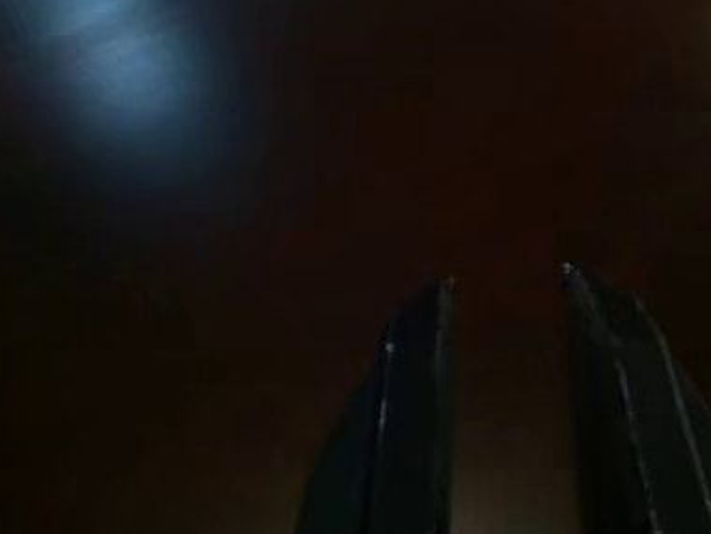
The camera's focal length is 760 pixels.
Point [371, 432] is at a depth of 7.9 cm.
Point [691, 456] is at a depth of 7.1 cm.
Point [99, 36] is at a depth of 37.6 cm.
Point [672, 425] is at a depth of 7.4 cm.
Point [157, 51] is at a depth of 36.6 cm.
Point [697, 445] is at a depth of 7.3 cm.
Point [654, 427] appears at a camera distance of 7.4 cm.
